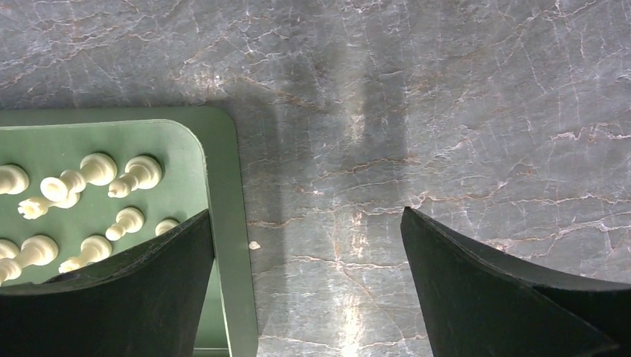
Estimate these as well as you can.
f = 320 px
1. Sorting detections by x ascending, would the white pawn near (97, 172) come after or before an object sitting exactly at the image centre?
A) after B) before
B)
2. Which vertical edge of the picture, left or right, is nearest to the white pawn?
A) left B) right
A)
